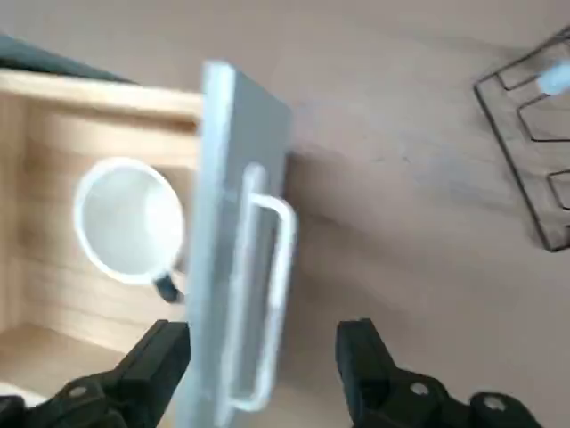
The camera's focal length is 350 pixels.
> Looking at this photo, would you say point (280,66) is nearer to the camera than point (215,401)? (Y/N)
N
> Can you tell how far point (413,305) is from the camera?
About 18.7 inches
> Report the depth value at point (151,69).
About 20.7 inches
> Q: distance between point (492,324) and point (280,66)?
About 17.7 inches
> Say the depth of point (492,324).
About 17.8 inches
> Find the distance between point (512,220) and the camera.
About 16.9 inches
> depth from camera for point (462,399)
About 18.7 inches
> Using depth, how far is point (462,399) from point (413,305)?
About 5.9 inches
